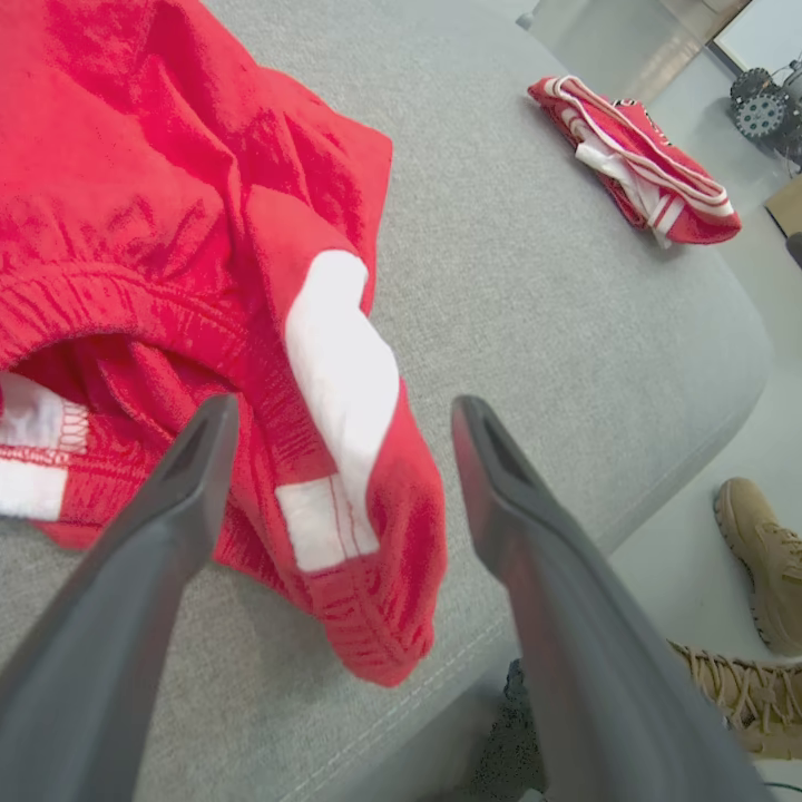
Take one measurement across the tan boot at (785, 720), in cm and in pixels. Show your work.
Real size ≈ 9.4 cm
Edge pixels: (782, 758), (790, 665)
Size in the image = sqrt((790 - 782)^2 + (758 - 665)^2) = 93 px
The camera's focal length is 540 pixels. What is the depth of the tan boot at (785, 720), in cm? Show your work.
Distance from the camera = focal length * real size / size in the image = 540 * 9.4 / 93 = 54.6 cm
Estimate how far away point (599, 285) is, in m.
0.35
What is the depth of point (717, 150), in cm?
209.4
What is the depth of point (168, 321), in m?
0.15
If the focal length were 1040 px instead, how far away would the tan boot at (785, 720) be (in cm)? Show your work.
Distance from the camera = focal length * real size / size in the image = 1040 * 9.4 / 93 = 105.1 cm
